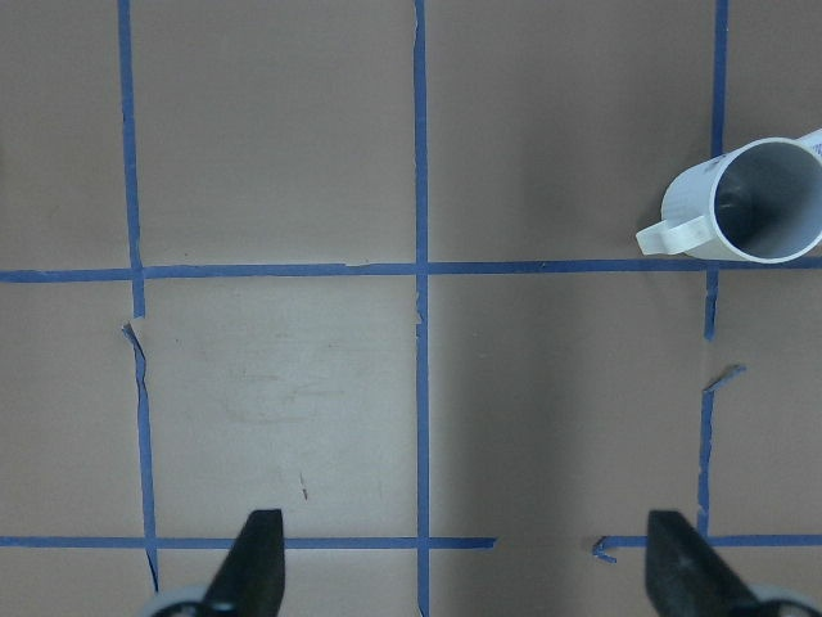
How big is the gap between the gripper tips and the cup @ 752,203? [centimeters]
roughly 44.1 centimeters
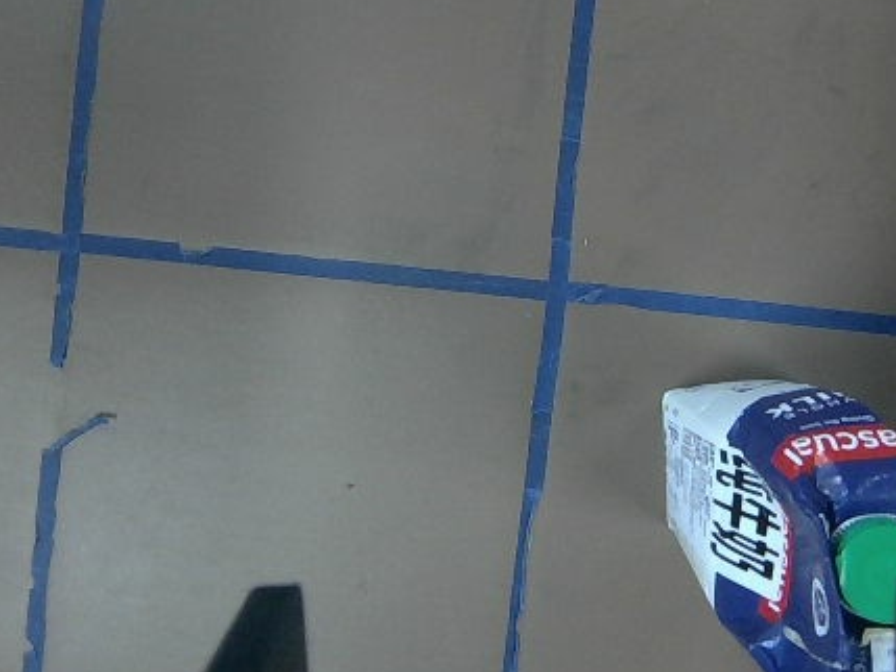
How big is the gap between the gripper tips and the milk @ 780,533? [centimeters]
roughly 21.3 centimeters
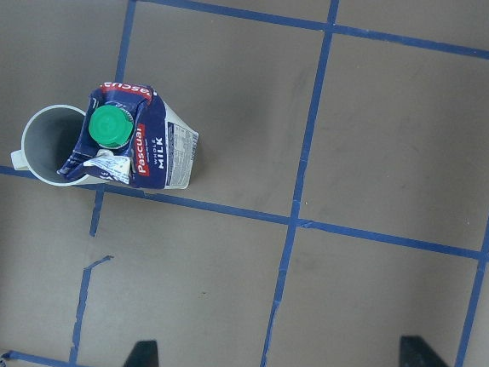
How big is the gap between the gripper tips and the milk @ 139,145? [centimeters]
roughly 21.4 centimeters
